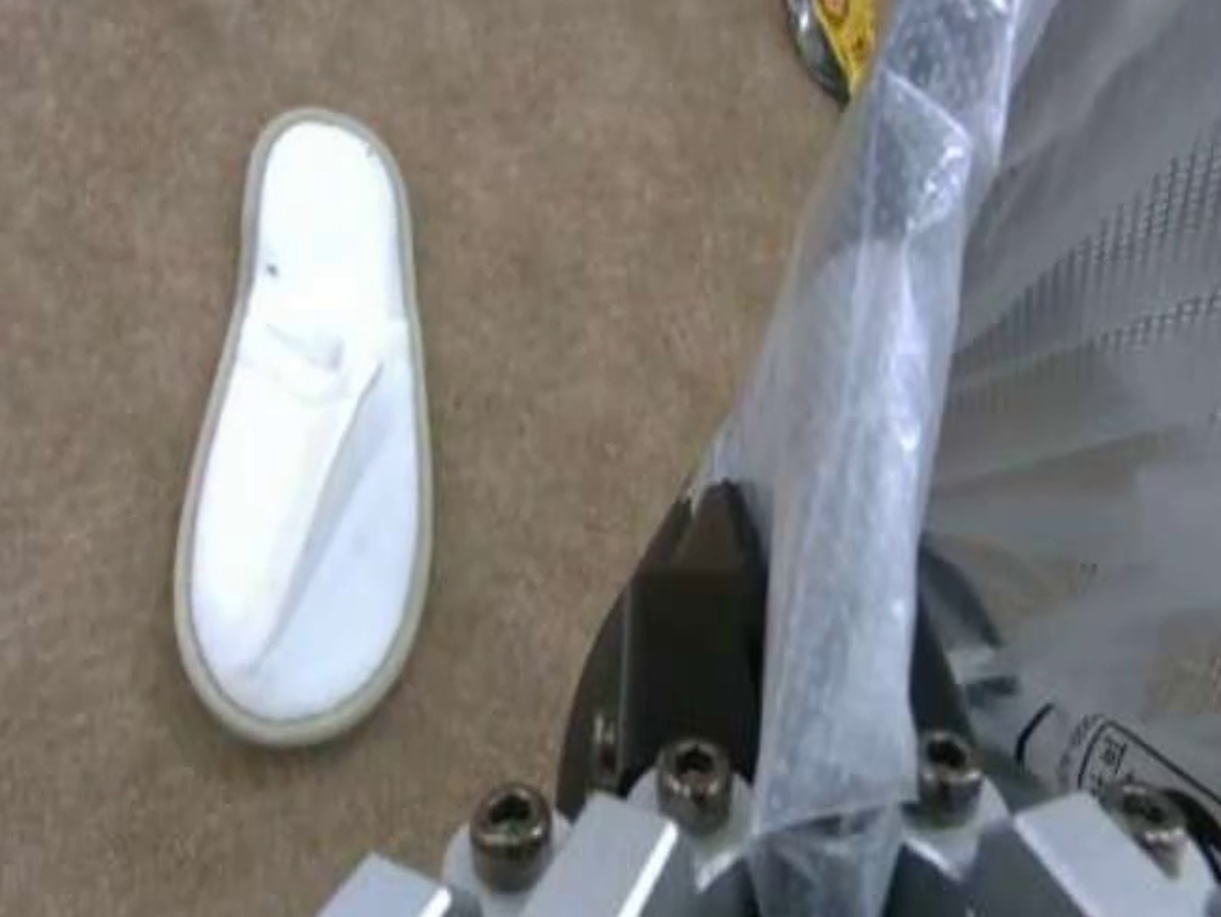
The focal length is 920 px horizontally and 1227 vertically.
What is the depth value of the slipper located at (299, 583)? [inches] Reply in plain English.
The slipper located at (299, 583) sits 16.1 in from the camera.
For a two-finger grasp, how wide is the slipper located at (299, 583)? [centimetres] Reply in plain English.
A grasp on the slipper located at (299, 583) requires a jaw opening of about 10.2 cm.
